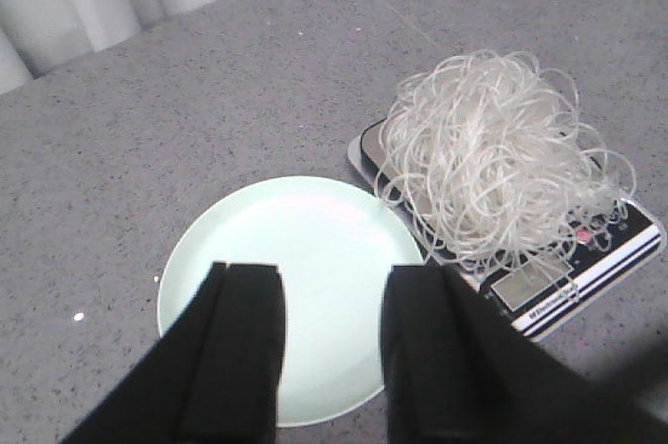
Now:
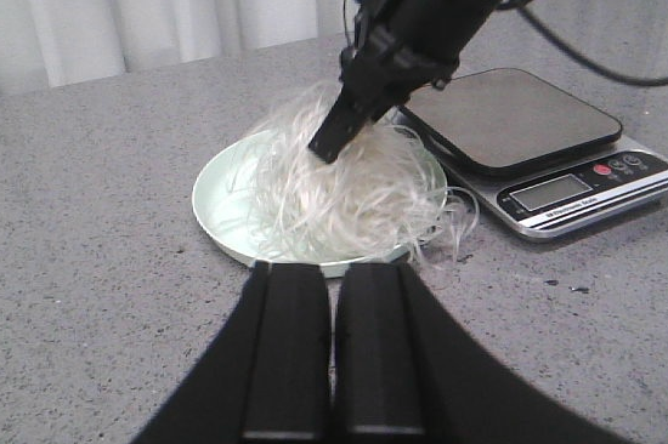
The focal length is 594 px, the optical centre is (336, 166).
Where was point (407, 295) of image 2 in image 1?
on the gripper
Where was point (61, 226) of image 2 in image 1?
[22, 367]
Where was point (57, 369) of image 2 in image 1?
out of view
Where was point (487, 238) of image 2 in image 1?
hidden
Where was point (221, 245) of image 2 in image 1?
hidden
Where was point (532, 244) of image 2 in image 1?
hidden
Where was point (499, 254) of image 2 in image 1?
hidden
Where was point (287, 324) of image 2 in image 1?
on the gripper
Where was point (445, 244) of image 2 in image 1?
hidden
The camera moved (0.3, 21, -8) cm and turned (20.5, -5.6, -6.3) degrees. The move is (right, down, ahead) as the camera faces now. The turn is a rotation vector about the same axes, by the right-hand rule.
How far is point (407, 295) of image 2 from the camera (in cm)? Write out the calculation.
In image 1: it moves with the camera, so can't triangulate
Estimated depth ≈ 10.2 cm
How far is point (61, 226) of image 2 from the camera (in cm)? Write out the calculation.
In image 1: (22, 367)
Lens distortion: small
Corrected for the turn = (22, 367) rotated by (-20.5, 5.6, 6.3) degrees = (4, 587)
Shift in y = 587 - 226 = 361 px
Pixels from centre = 587 - 166 = 421 px
Depth = (focal length · move down - pixels from centre · move ahead) / shift = (594 · 21 - 421 · (-8)) / 361 = (12474 - (-3368)) / 361 = 15842 / 361 = 43.9 cm
